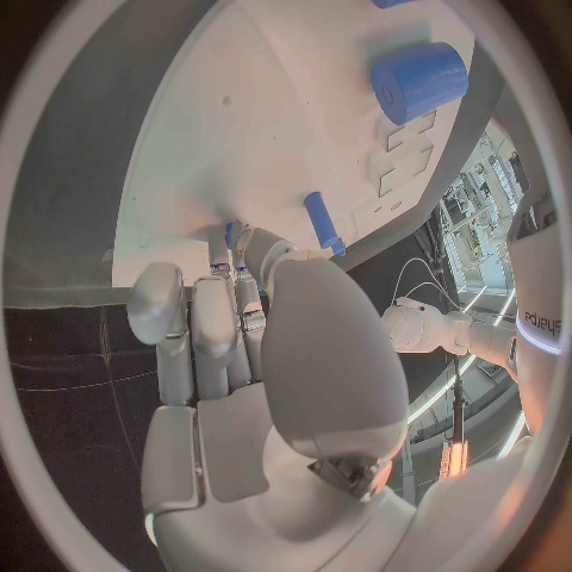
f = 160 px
How far into the scene is the surface at <253, 167>, counting from the camera? Reply in plain English.
Answer: 102 mm or so.
So how far away from us is the surface at <196, 253> in this picture? Reply in plain English.
Answer: About 162 mm.
Depth reading at the surface at <210, 129>? Reply in plain English.
Answer: Close to 67 mm.
Find which of the surface at <223, 156> and the surface at <383, 228> lies farther from the camera. Reply in plain English.
Answer: It would be the surface at <383, 228>.
If I'm looking through this camera, how far away is the surface at <246, 219>? Reply in plain English.
Answer: Close to 149 mm.
